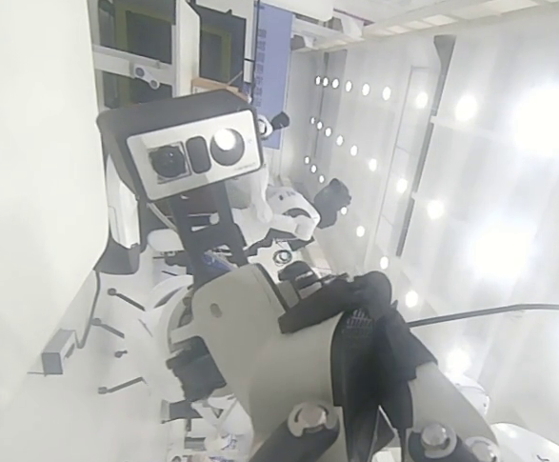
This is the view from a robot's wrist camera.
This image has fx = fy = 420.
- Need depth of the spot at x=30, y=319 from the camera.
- 1.6 ft
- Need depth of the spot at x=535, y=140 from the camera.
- 13.6 ft
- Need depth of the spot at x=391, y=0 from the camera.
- 21.9 ft
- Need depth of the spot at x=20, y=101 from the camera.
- 1.6 ft
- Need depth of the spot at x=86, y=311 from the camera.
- 9.7 ft
